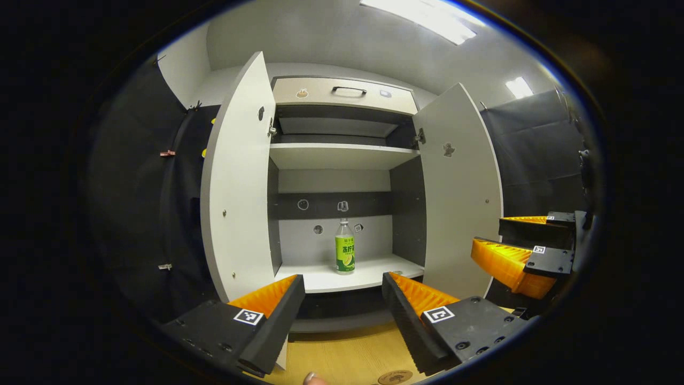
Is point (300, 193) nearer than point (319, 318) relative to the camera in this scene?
No

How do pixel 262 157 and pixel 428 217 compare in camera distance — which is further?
pixel 428 217

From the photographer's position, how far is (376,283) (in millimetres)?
447

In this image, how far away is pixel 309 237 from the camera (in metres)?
0.678

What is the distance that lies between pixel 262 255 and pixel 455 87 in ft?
2.210

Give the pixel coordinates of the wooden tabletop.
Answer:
(342, 358)

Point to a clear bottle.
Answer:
[344, 247]

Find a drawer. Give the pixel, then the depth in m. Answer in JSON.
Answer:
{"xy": [344, 93], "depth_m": 0.475}

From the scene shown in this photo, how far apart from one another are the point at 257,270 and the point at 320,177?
0.506m

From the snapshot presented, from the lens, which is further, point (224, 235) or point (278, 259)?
point (278, 259)

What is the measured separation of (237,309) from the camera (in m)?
0.068

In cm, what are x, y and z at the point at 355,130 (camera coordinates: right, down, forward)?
(6.3, -31.4, 67.5)

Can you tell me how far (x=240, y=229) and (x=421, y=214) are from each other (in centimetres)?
53.0

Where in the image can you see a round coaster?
(395, 377)

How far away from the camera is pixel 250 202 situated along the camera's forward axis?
0.294 meters

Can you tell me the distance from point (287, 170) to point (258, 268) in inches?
19.49

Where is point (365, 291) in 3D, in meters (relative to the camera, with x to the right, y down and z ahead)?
(0.116, 0.517, 0.693)

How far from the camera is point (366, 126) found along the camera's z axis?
63.6cm

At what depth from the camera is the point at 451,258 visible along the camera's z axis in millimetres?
361

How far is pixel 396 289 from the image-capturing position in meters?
0.108

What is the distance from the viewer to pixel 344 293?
26.80 inches
